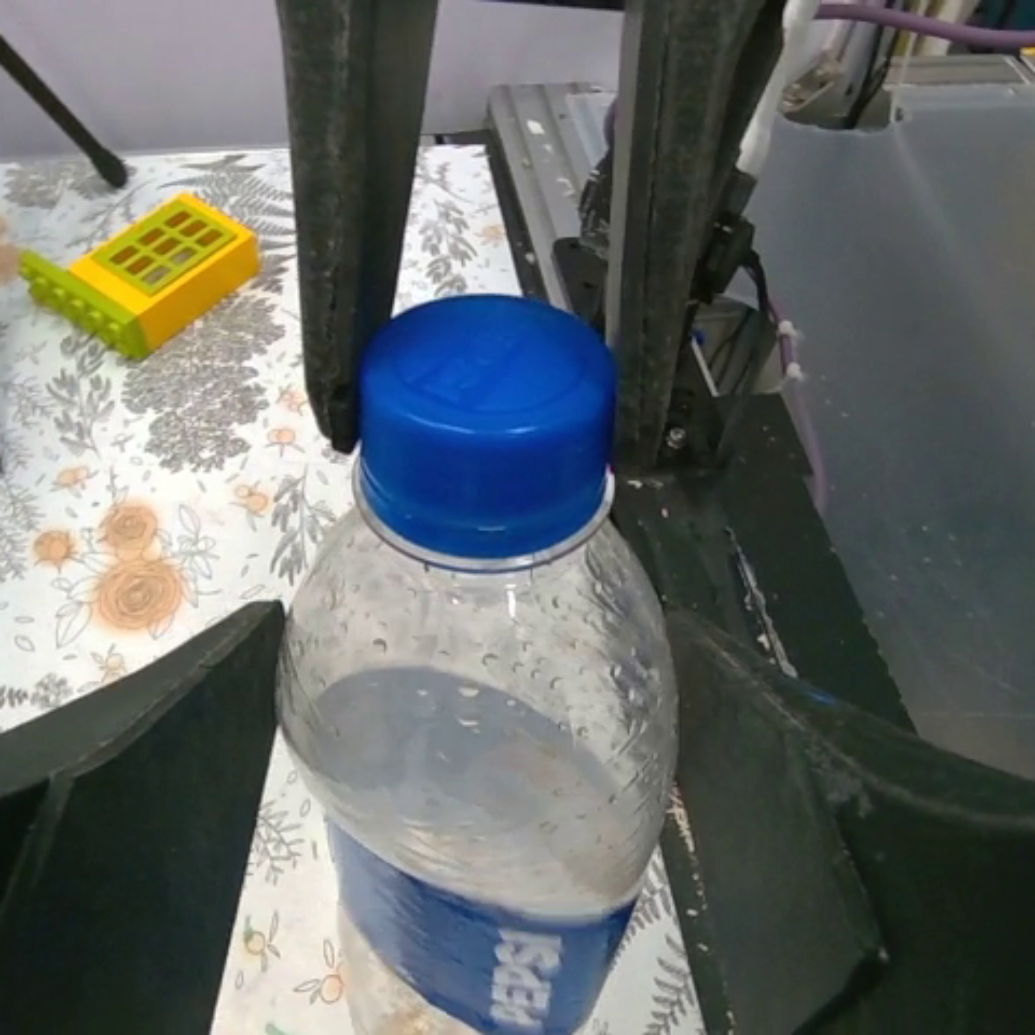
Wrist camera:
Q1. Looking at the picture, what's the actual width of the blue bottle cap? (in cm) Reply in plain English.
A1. It measures about 2.7 centimetres.

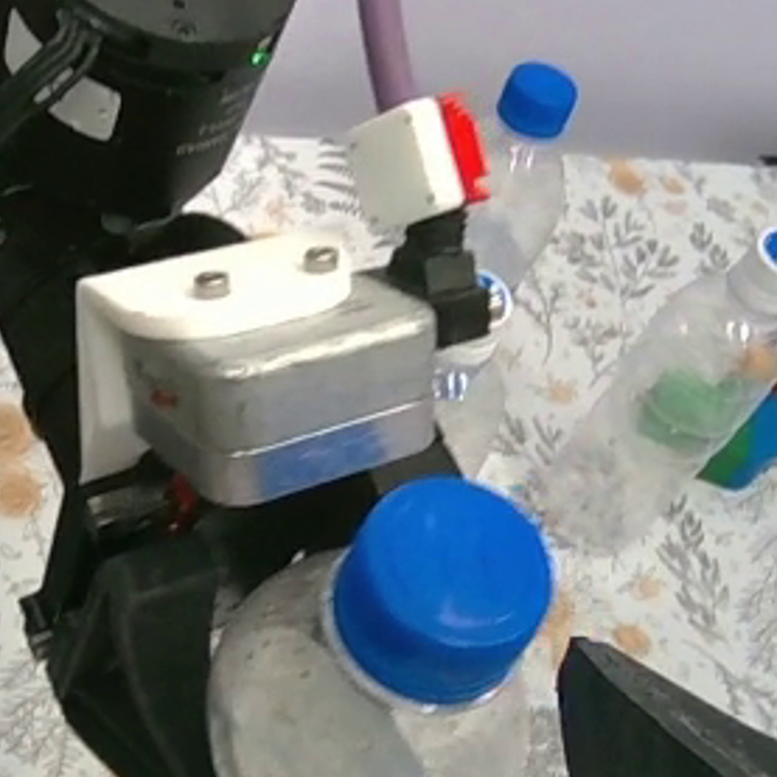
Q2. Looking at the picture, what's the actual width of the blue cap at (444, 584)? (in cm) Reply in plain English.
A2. It measures about 2.7 centimetres.

